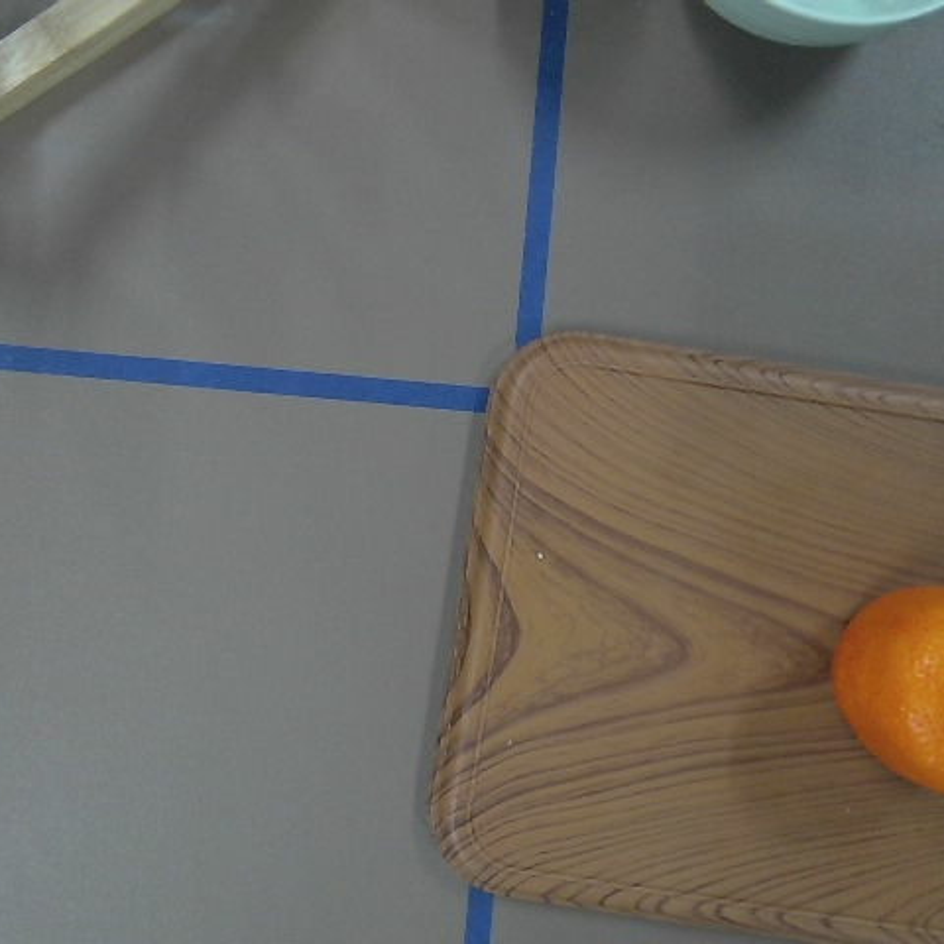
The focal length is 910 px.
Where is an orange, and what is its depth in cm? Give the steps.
Pixel: (927, 689)
Opposite edges: (918, 587), (918, 785)
Apparent span = 785 - 587 = 198 px
Physical span: about 6.7 cm
Depth = focal length * physical span / apparent span = 910 * 6.7 / 198 = 30.8 cm
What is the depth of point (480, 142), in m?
0.362
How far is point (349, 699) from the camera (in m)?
0.354
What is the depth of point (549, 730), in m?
0.346
